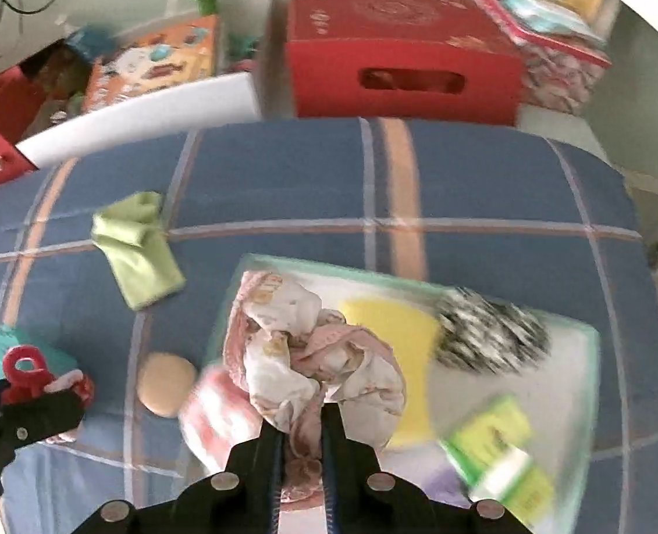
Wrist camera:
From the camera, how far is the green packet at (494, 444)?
20.4 cm
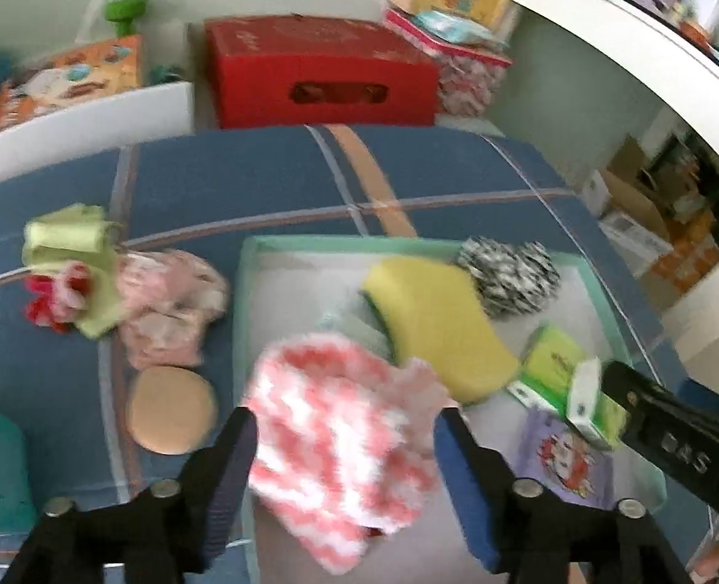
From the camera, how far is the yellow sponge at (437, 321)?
21.1 cm
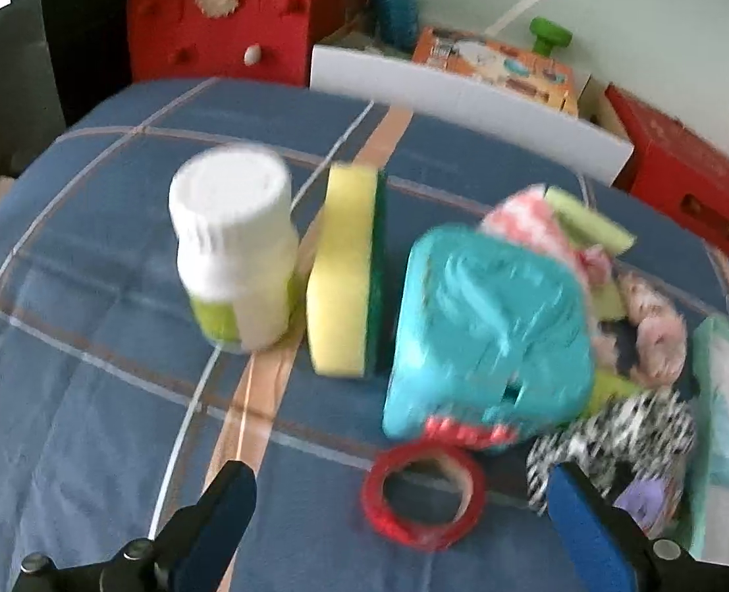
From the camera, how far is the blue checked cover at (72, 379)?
19.0 cm
